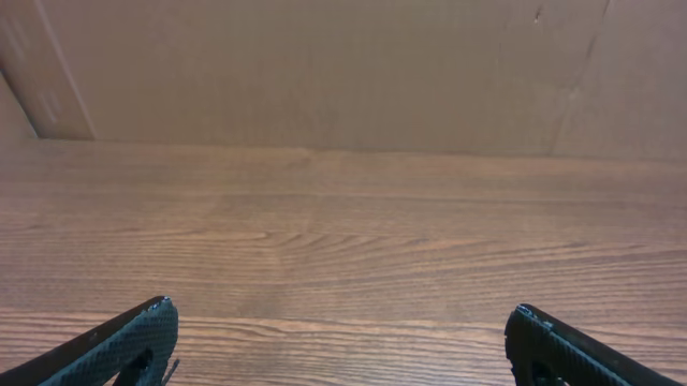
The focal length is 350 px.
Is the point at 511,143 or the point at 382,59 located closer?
the point at 382,59

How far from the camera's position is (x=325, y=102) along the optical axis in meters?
0.57

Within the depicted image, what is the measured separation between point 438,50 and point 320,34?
0.590 ft

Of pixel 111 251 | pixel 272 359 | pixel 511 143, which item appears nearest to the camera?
pixel 272 359

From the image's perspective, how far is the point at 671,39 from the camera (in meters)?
0.52

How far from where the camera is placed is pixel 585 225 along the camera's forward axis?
436 mm

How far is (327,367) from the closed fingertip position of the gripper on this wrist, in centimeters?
19.2

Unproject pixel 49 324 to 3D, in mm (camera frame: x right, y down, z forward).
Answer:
(-243, 107, 284)

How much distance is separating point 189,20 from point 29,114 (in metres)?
0.35

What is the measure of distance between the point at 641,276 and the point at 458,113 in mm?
334

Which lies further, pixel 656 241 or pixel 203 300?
pixel 656 241

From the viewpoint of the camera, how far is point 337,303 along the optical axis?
12.36 inches

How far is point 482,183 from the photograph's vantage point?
1.719 feet

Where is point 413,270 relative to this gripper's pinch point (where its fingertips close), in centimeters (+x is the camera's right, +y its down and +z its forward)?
(7.1, 4.4, 26.0)

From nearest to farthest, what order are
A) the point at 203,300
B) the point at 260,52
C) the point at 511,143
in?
the point at 203,300 → the point at 260,52 → the point at 511,143

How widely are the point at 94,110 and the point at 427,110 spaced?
561 millimetres

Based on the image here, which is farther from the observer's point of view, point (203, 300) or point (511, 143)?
point (511, 143)

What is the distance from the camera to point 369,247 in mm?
386

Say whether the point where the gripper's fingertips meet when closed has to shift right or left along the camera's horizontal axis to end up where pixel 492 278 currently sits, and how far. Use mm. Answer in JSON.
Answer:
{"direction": "right", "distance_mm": 150}

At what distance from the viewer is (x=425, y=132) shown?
1.961ft

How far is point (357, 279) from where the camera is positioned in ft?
1.12

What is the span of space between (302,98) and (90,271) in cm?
37.4

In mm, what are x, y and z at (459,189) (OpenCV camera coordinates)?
(168, -8, 508)

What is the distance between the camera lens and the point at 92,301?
30.6 centimetres

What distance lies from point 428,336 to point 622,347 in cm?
15.9

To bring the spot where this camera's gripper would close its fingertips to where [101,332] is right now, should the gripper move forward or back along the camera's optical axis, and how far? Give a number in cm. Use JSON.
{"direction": "back", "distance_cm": 2.5}

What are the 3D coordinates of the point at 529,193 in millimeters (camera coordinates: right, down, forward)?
(268, -2, 503)
